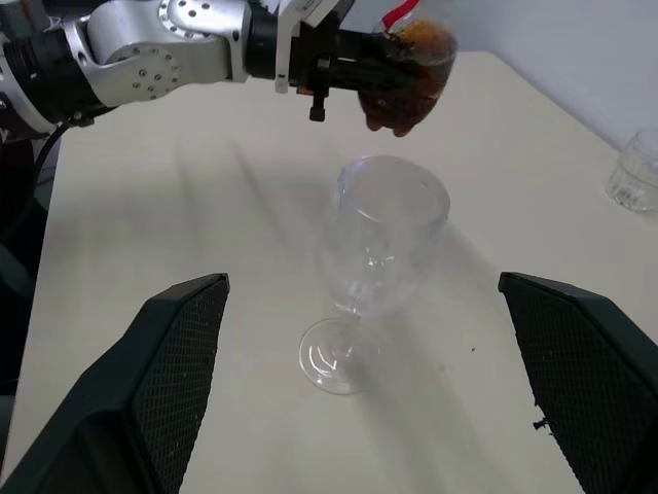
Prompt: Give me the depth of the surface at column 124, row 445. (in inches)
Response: About 2.3 in.

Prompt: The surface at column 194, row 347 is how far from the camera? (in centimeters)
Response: About 8.0 cm.

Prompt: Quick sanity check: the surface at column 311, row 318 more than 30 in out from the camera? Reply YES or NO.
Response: NO.

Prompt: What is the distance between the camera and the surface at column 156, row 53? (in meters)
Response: About 0.279 m.

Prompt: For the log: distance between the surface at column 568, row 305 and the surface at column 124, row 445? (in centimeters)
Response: About 8.0 cm.

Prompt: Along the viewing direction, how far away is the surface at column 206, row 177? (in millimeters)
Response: About 456 mm.

